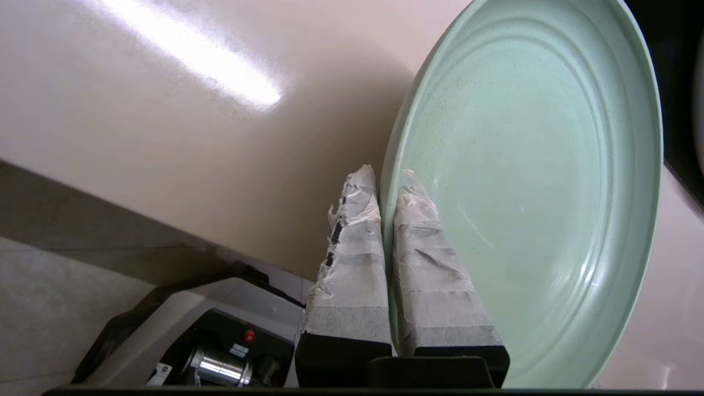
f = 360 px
Input: Give me the direct distance from the spot at pixel 667,45 to the spot at pixel 167,248. Measure in mm. A rough figure will do. Just the number.
Output: 1101
Input: Give the depth of the spot at pixel 503,109 relative to the camera. Measure in mm. A rough figure will do. Just the number.
Output: 173
Input: distance camera the spot at pixel 167,248
Measure in mm. A rough figure will do. Just the number.
Output: 1005
Input: What is the distance between the camera and the spot at pixel 667,45? Measure in mm. A rough figure will do. Just the number.
Output: 391
Input: Assess if the spot at pixel 62,258 is at a larger distance from the camera than the spot at pixel 405,41. Yes or no?
Output: yes
Input: From the spot at pixel 503,109, how far is the spot at pixel 78,303? Measure in mm. A rough figure will do. Just the number.
Output: 1126
Input: In terms of distance to the camera, which is greater: the spot at pixel 78,303 or the spot at pixel 309,67?
Output: spot at pixel 78,303
